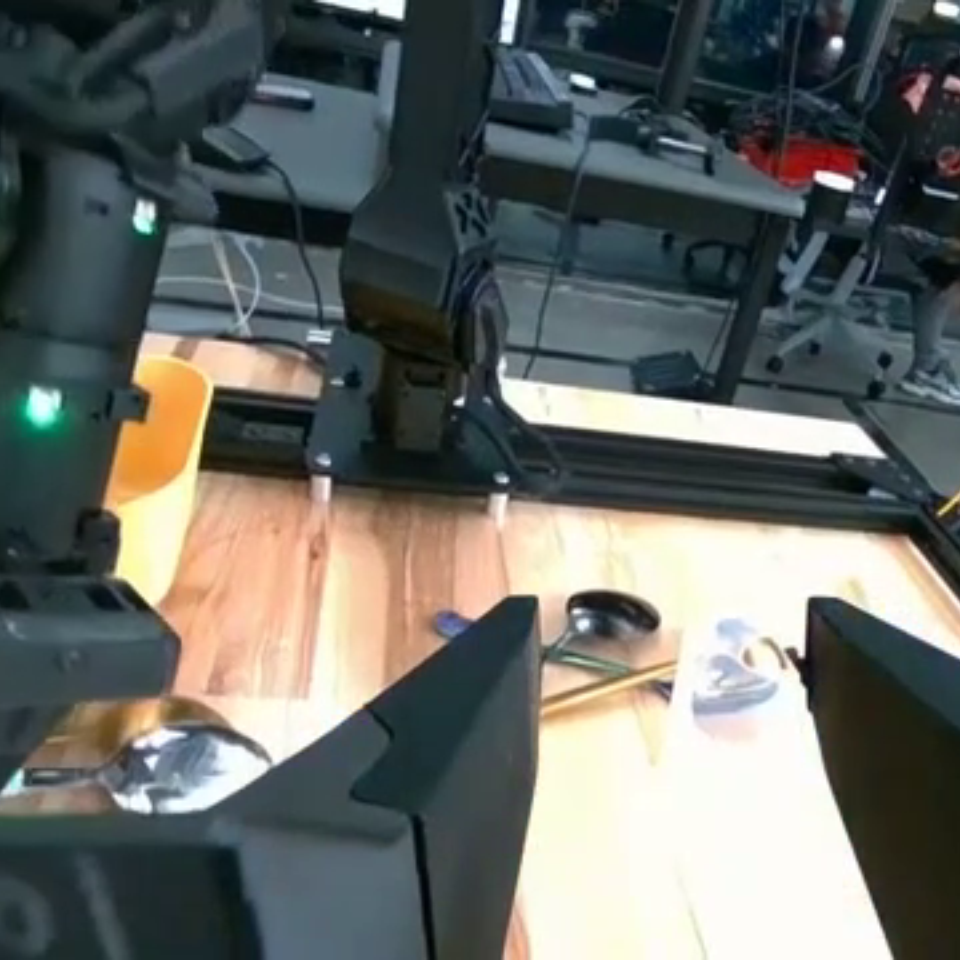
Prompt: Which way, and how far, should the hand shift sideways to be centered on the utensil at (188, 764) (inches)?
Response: 6.8 inches to the left

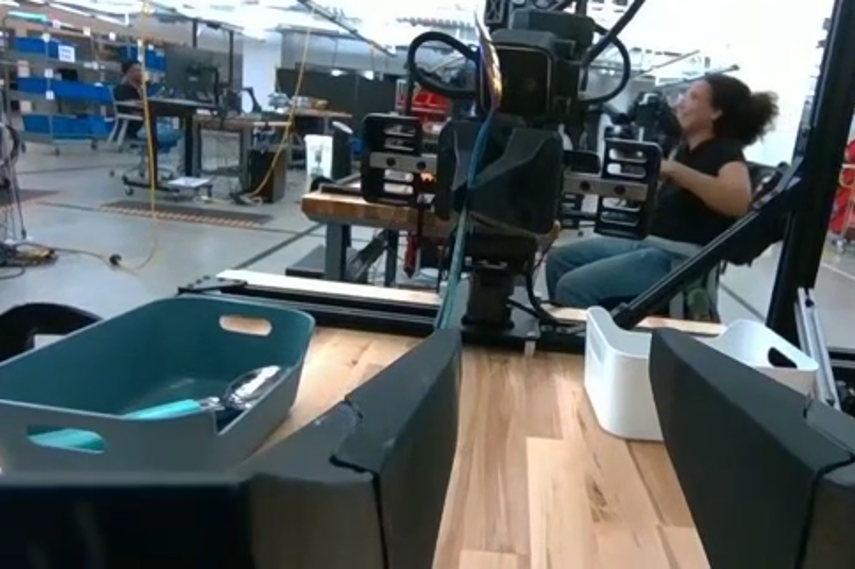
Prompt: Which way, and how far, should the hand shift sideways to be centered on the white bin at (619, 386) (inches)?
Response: 3.3 inches to the right

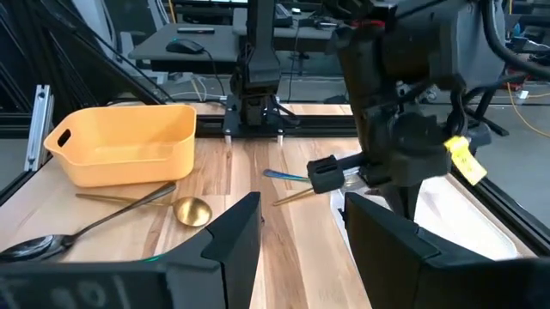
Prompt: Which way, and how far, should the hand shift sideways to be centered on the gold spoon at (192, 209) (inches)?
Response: 5.3 inches to the left

